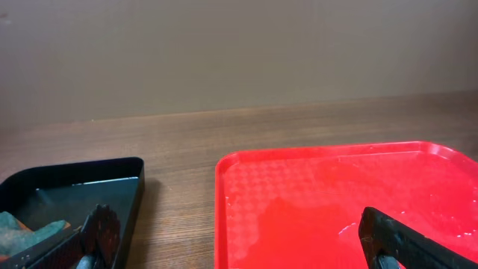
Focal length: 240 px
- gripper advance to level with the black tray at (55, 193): 209 mm.
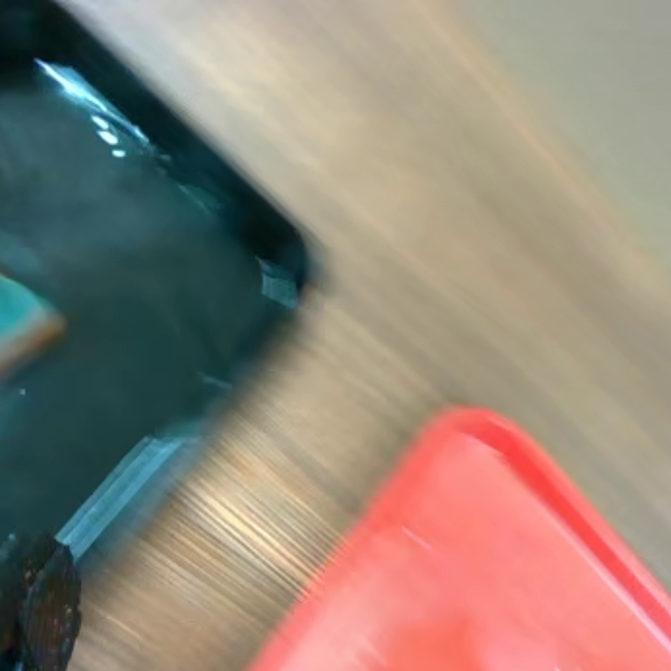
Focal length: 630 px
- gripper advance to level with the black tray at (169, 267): 222 mm.
